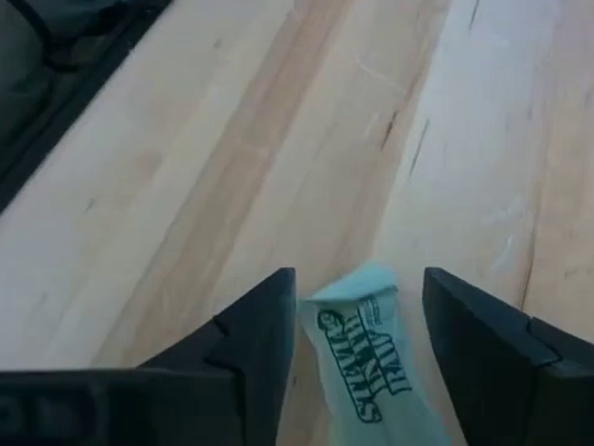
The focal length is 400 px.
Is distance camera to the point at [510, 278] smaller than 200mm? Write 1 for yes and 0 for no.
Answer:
1
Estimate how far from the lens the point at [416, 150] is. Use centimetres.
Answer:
13.6cm.
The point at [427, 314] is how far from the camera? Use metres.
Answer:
The depth is 0.101m.
